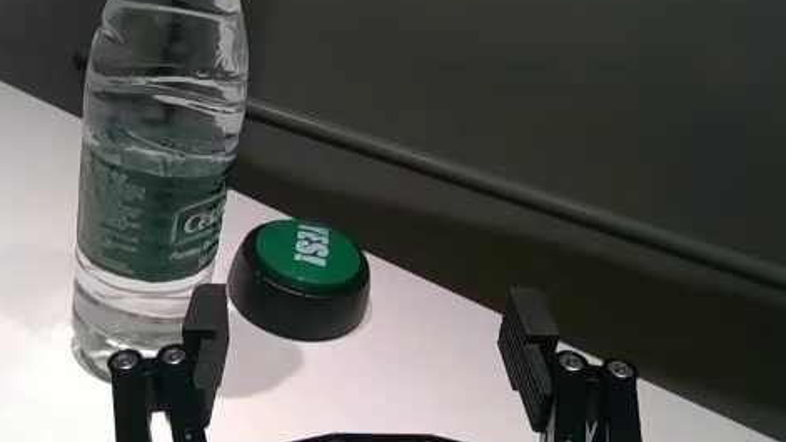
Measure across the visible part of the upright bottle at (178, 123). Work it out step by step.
True span ~ 6.2 cm
Edges: (82, 113), (241, 131)
Span in the image = sqrt((241 - 82)**2 + (131 - 113)**2) = 160 px
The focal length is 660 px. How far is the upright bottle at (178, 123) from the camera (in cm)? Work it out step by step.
Distance from the camera = focal length * true span / span in the image = 660 * 6.2 / 160 = 25.6 cm
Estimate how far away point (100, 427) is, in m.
0.287
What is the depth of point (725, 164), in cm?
77.9
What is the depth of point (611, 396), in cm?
13.4
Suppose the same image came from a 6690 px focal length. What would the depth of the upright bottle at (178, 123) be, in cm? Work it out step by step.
Distance from the camera = focal length * true span / span in the image = 6690 * 6.2 / 160 = 259.2 cm
